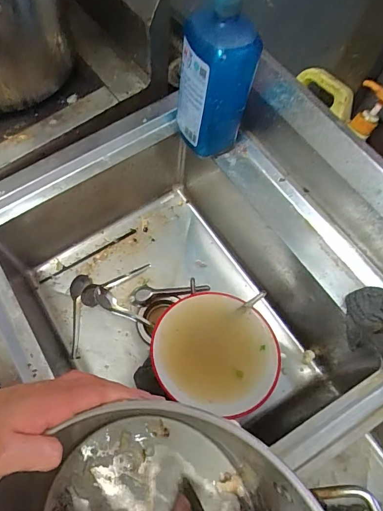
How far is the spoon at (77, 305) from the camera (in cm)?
76.5
